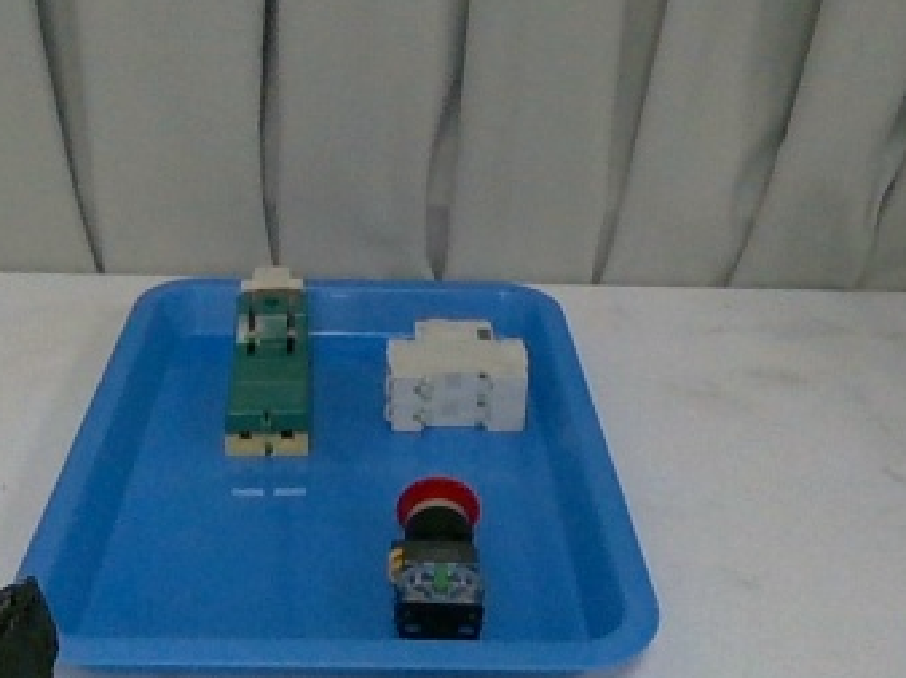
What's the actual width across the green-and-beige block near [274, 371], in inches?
about 1.7 in
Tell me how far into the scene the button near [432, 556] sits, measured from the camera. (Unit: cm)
about 45.4 cm
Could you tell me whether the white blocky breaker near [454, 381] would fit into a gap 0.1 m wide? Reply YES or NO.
YES
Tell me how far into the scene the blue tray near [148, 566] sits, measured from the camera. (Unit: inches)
about 19.5 in
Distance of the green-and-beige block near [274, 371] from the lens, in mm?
about 581 mm
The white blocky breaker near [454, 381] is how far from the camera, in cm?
about 57.7 cm
